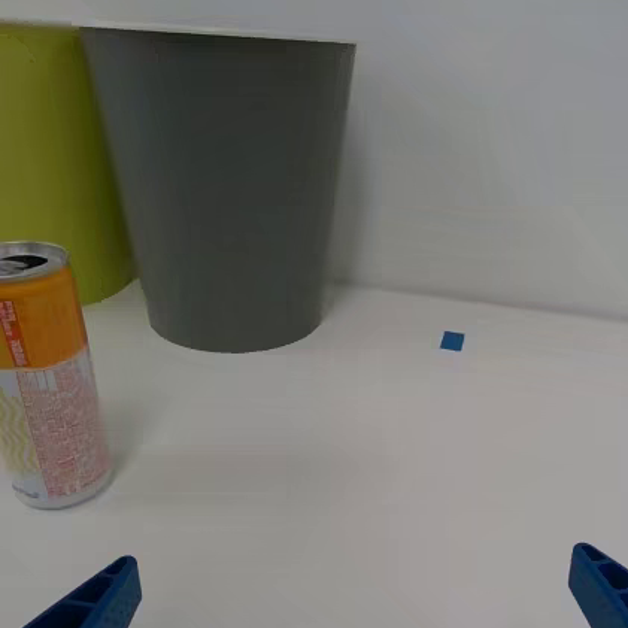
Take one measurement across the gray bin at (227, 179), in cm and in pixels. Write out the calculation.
Physical span ≈ 22.4 cm
Opposite edges: (197, 348), (218, 37)
Span in pixels = √((218 - 197)² + (348 - 37)²) = 312 px
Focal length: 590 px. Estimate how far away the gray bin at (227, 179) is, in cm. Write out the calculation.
Depth = focal length · physical span / span in pixels = 590 · 22.4 / 312 = 42.4 cm
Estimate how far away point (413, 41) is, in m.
0.492
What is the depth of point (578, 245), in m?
0.556
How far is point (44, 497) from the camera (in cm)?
30.4
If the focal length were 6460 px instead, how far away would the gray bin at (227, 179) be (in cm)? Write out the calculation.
Depth = focal length · physical span / span in pixels = 6460 · 22.4 / 312 = 463.8 cm
